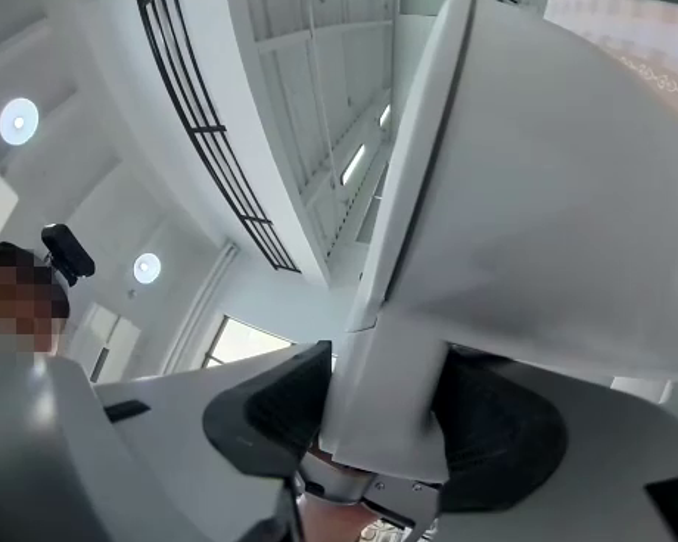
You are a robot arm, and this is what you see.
The spot at pixel (264, 243) is how far from the camera? Tell me briefly.
Roughly 13.2 feet.
The spot at pixel (291, 111) is how far from the camera? Tell me briefly.
Roughly 7.5 feet.
The spot at pixel (347, 224) is how far from the camera? Tell me briefly.
Roughly 16.2 feet.
The spot at pixel (246, 89) is how far from the camera? Tell me briefly.
Roughly 4.6 feet.
The spot at pixel (327, 170) is how far from the camera? Tell me briefly.
Roughly 10.9 feet.
The spot at pixel (230, 240) is how far from the camera? Tell me briefly.
Roughly 15.1 feet.
